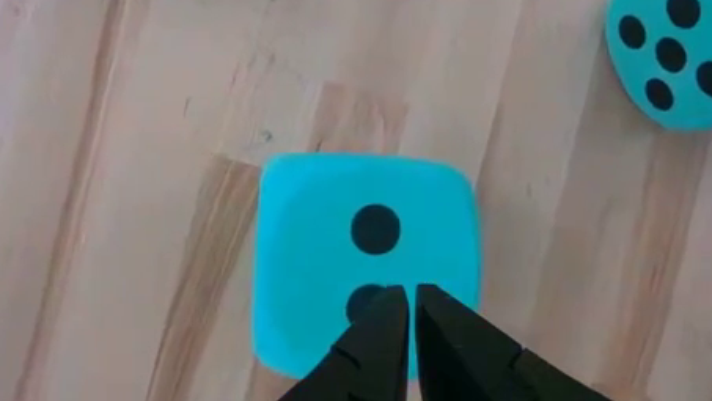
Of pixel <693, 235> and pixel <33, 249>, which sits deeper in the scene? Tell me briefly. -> I think pixel <693, 235>.
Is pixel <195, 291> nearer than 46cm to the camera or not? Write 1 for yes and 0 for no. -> 1
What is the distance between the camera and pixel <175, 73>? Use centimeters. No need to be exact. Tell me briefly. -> I'd estimate 24cm.
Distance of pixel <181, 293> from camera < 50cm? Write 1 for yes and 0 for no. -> 1
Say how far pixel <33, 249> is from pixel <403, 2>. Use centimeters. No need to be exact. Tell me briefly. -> Around 21cm.
